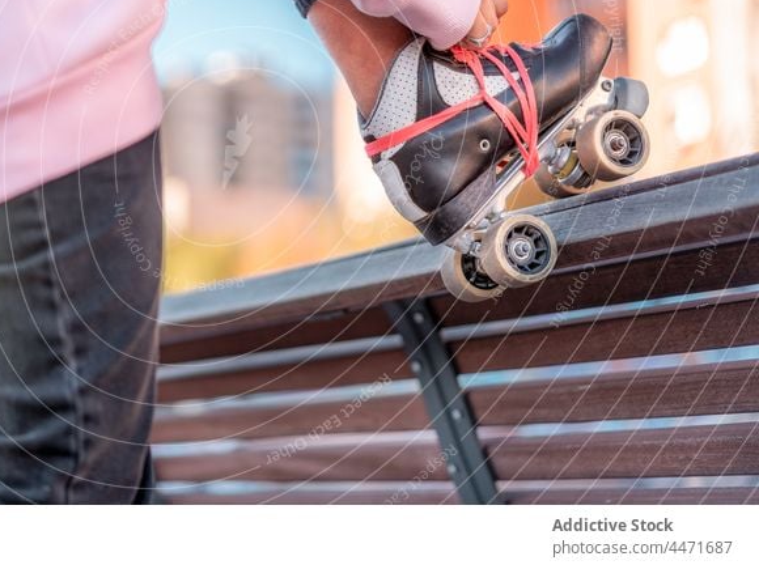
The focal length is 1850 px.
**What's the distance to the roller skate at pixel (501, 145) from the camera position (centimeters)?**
167.0 centimeters

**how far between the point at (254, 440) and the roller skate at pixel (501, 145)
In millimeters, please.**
796 millimeters

